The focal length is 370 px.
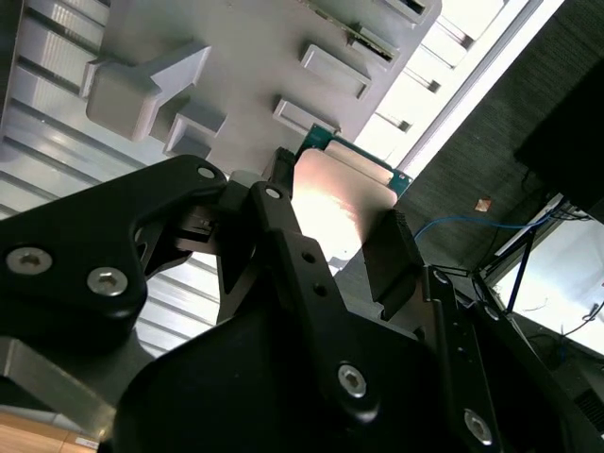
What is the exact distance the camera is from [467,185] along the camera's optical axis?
4.199 ft

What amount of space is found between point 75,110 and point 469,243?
4.501ft

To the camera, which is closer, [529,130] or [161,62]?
[161,62]

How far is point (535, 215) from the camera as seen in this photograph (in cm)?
109.0

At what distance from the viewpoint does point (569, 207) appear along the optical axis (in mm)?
1079

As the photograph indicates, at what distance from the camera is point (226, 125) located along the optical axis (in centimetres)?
32.6

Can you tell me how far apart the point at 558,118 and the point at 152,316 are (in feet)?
4.055

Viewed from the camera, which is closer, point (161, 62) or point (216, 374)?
point (216, 374)

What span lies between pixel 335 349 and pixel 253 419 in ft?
0.061

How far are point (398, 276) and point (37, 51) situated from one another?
34.2cm

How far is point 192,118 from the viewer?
288 millimetres

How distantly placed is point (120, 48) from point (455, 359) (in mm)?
325

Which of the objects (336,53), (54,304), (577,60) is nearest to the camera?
(54,304)

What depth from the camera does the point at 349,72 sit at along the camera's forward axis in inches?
11.47

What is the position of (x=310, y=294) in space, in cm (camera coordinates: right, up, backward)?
(0.2, -1.5, -7.7)

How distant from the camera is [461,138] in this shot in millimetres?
1190

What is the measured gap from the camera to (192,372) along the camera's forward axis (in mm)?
60

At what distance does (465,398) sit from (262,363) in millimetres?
41

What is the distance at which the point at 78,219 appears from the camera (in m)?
0.074

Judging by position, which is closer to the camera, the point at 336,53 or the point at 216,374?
the point at 216,374

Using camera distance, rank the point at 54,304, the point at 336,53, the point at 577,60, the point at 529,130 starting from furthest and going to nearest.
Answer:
the point at 529,130 > the point at 577,60 > the point at 336,53 > the point at 54,304

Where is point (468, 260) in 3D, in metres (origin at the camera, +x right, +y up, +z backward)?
(0.652, -0.142, -1.447)

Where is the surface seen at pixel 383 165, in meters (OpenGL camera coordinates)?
(0.033, 0.024, -0.149)
